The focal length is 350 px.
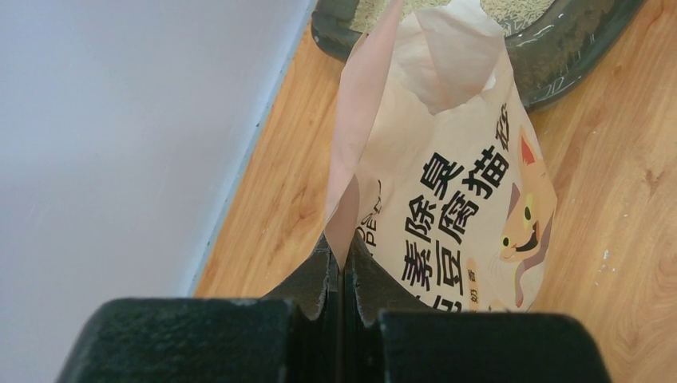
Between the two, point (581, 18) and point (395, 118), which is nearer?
point (395, 118)

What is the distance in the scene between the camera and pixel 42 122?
1.295 ft

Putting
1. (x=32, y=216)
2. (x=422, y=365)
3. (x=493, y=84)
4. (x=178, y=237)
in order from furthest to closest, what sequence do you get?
1. (x=178, y=237)
2. (x=32, y=216)
3. (x=493, y=84)
4. (x=422, y=365)

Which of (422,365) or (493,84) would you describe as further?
(493,84)

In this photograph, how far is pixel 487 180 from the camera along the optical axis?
18.8 cm

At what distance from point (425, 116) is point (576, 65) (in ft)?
0.69

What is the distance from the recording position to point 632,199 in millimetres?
301

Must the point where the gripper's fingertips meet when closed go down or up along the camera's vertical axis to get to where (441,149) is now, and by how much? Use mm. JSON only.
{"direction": "up", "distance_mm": 39}

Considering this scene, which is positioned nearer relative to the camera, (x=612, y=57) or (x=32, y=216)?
(x=612, y=57)

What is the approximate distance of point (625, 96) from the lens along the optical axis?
32.0cm

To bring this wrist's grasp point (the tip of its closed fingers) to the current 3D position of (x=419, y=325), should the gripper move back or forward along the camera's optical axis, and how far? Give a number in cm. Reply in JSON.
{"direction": "back", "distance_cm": 11.6}

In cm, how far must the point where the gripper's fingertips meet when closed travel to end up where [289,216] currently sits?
36.9

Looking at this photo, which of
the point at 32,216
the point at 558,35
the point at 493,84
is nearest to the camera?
the point at 493,84

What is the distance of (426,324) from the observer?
0.110ft

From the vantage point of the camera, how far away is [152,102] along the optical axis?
0.48m

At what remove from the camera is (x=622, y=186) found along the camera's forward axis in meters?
0.31

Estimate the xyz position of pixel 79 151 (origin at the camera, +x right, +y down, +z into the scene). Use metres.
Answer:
(-0.334, -0.055, 0.430)

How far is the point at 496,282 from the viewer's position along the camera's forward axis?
0.709 ft

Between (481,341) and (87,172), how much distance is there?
21.25 inches

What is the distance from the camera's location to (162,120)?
49.3cm

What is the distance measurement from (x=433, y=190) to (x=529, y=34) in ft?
0.60

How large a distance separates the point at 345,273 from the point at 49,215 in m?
0.50

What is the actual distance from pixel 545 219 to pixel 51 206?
1.795ft

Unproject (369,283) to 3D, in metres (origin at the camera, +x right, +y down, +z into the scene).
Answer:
(0.006, 0.022, 0.087)

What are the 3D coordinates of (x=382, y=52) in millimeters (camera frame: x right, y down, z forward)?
(11, -43, 103)

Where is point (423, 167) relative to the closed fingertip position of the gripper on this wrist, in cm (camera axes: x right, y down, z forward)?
(3.8, -3.0, 0.9)

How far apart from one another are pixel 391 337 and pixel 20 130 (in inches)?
20.30
